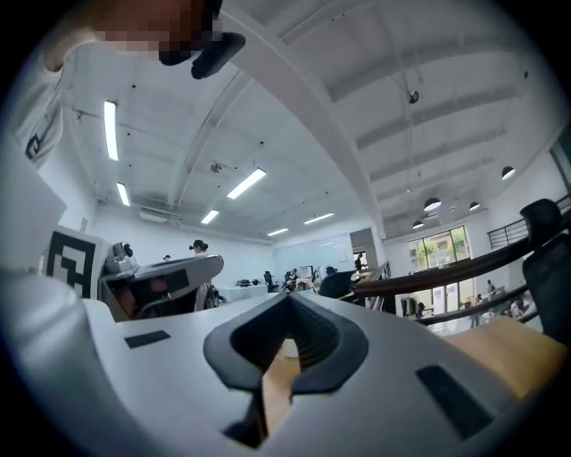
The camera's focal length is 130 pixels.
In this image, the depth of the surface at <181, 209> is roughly 4.55 m.
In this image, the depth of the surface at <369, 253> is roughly 4.94 m.
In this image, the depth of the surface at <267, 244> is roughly 7.05 m.
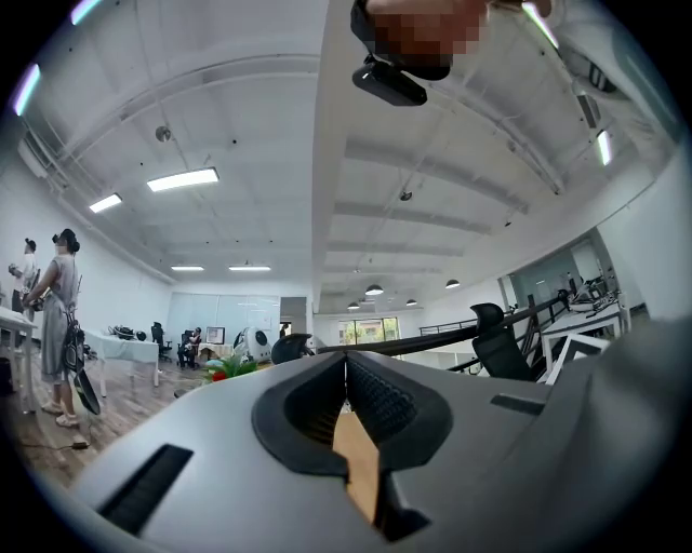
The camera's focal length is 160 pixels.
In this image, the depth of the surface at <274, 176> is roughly 2.60 m.
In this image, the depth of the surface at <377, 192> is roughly 3.21 m.
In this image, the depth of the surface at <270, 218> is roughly 3.63 m.
